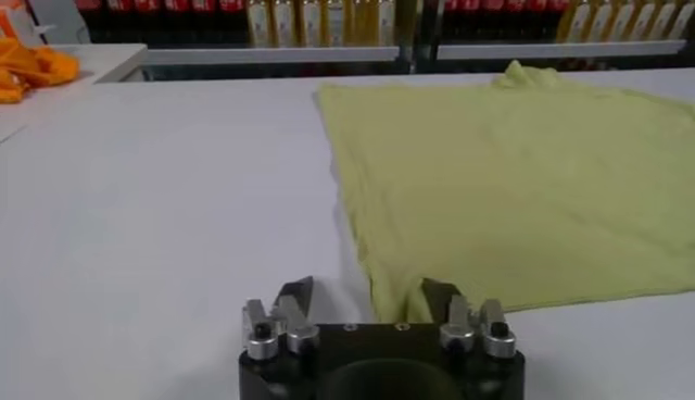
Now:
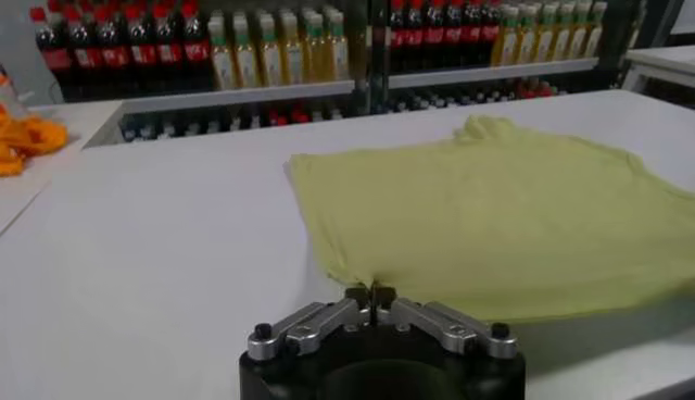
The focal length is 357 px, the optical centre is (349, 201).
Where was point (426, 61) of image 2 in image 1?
[481, 31]
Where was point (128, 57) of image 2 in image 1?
[159, 2]
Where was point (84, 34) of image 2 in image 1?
out of view
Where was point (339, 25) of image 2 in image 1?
out of view
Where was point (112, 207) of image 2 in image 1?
[109, 143]
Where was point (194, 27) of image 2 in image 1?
out of view
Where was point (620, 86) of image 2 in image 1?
out of view
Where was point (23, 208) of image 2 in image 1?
[11, 136]
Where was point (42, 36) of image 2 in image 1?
out of view
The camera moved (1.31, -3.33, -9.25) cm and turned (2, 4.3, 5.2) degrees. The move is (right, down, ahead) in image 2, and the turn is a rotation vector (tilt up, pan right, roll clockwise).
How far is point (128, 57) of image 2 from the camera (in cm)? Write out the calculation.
Match in image 1: (159, 2)
Lens distortion: small
Without the rotation = (159, 2) rotated by (-2, -4.3, -5.2) degrees = (110, 29)
Parallax in y = 29 − 57 = -28 px
Pixels from centre = 29 − 201 = -172 px
Depth = (focal length × move down − pixels from centre × move ahead) / parallax = (357 × (-3.33) − (-172) × (-9.25)) / (-28) = (-1188.81 − 1591) / (-28) = -2779.81 / (-28) = 99.3 cm
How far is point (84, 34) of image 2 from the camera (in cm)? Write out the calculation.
Match in image 1: out of view, so can't triangulate
Depth ≈ 94.3 cm
